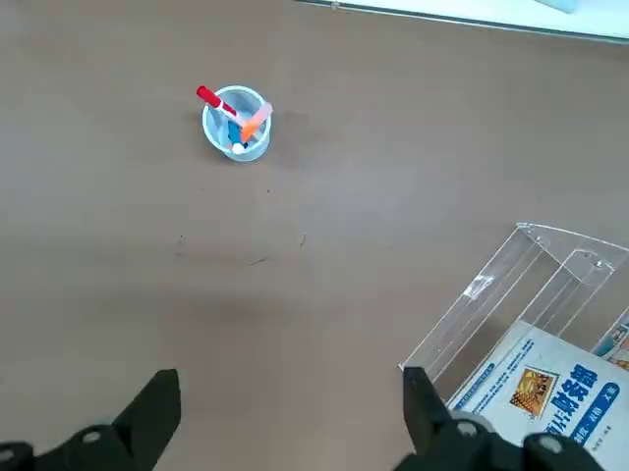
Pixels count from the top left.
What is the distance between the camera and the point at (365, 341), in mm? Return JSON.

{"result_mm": 633}

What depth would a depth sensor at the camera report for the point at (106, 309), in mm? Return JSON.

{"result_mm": 604}

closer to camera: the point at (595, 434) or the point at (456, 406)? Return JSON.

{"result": "point at (595, 434)"}

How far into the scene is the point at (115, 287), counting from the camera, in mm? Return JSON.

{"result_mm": 603}

